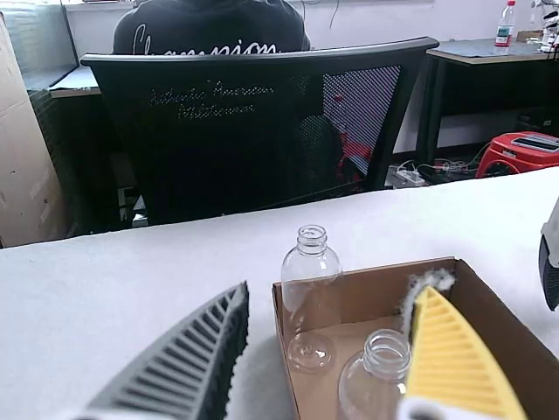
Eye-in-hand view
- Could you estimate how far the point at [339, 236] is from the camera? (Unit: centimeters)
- 51.4 cm.
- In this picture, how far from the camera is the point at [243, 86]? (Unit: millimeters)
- 605 mm.
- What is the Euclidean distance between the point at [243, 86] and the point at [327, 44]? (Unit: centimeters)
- 137.8 cm.
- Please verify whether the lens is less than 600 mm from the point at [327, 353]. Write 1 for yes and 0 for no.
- 1
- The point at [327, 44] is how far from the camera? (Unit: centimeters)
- 182.6 cm.
